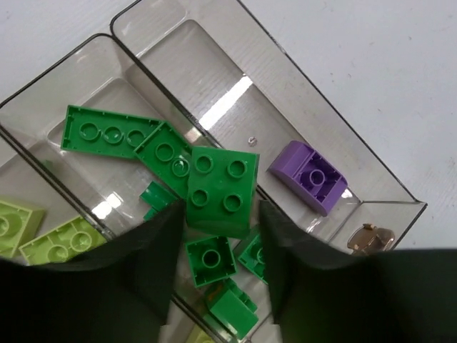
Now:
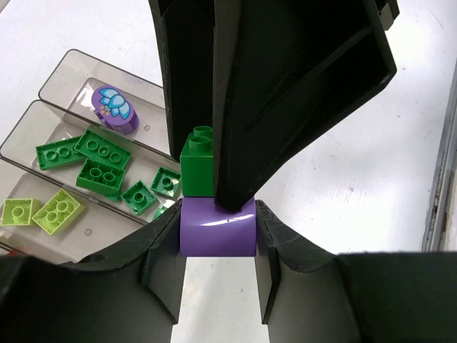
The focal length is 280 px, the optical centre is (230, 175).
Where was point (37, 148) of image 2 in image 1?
[68, 113]
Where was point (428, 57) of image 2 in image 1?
out of view
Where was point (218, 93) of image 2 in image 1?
moved
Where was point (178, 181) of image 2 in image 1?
hidden
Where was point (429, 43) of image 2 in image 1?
out of view
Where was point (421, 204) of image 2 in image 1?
out of view
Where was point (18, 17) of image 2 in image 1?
out of view
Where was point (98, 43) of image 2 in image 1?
out of view
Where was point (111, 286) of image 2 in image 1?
on the gripper
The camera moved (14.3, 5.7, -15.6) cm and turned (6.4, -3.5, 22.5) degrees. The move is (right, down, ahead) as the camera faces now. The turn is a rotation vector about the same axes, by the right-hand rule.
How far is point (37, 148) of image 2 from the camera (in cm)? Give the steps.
In image 1: (68, 113)
Lens distortion: small
Without the rotation = (68, 113) rotated by (-6.4, 3.5, -22.5) degrees = (86, 206)
Shift in y = 206 - 148 = 58 px
Pixels from centre = 206 - 175 = 31 px
Depth = (focal length * move down - pixels from centre * move ahead) / shift = (280 * 5.7 - 31 * (-15.6)) / 58 = (1596 - (-483.6)) / 58 = 2079.6 / 58 = 35.9 cm
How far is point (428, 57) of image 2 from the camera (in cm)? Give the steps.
In image 1: out of view, so can't triangulate
Estimated depth ≈ 47.1 cm
